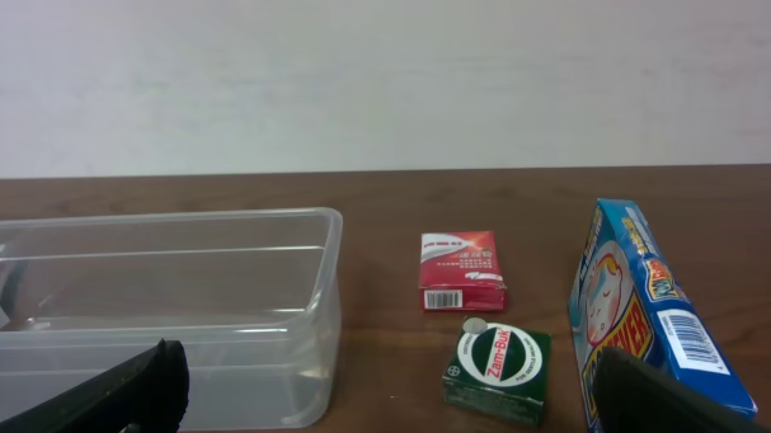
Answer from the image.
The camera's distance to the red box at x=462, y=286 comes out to 13.0 in.
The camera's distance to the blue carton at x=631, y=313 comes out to 8.6 in.
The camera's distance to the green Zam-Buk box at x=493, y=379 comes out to 10.2 in.
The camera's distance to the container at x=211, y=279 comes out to 13.9 in.
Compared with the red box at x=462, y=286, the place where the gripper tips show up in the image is lower.
